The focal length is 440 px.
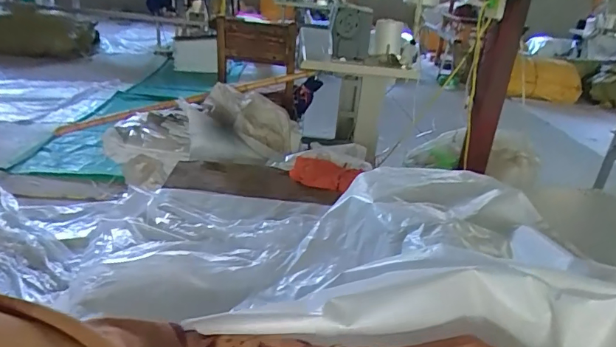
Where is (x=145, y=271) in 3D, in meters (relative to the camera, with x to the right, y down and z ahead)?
(-0.347, 0.210, 0.947)

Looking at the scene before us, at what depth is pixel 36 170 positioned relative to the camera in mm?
2484

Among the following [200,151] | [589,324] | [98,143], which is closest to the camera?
[589,324]

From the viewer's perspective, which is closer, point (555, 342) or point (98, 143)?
point (555, 342)

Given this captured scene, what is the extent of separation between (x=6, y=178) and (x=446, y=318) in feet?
8.679

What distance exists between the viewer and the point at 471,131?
1.990 meters

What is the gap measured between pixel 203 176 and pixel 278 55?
894mm

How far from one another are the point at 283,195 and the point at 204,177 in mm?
262

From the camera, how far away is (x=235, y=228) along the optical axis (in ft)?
3.535

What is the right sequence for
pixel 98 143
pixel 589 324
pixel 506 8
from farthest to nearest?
1. pixel 98 143
2. pixel 506 8
3. pixel 589 324

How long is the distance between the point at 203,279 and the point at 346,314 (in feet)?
2.048

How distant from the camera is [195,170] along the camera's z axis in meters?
1.472

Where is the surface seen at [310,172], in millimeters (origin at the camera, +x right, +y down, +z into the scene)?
(11, -4, 1457)

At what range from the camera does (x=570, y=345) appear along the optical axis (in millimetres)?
374

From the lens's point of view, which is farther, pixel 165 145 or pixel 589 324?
pixel 165 145

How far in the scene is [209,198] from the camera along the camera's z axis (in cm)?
126.1

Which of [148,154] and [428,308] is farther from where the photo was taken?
[148,154]

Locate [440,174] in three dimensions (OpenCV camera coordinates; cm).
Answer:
(26.0, 0.2, 84.9)

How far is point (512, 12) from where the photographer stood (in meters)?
1.844

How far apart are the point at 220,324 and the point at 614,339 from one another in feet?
1.078

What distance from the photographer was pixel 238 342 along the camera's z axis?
0.375 m

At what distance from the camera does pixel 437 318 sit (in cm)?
40.3

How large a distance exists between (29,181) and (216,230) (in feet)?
5.751
